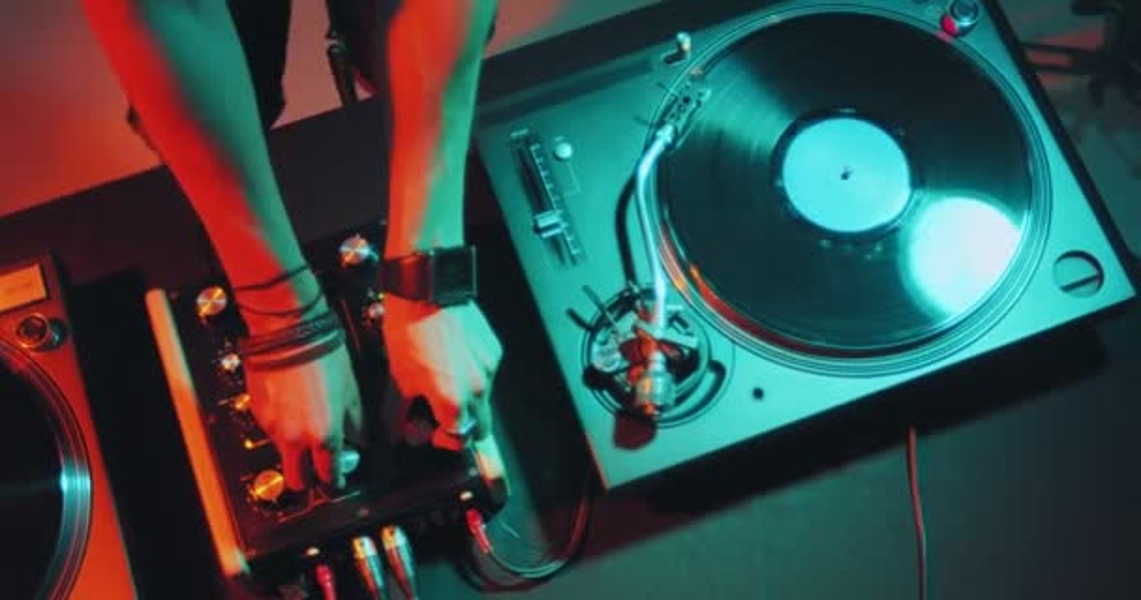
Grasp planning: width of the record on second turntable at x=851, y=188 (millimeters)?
302 mm

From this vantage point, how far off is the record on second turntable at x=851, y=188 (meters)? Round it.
1.22 m

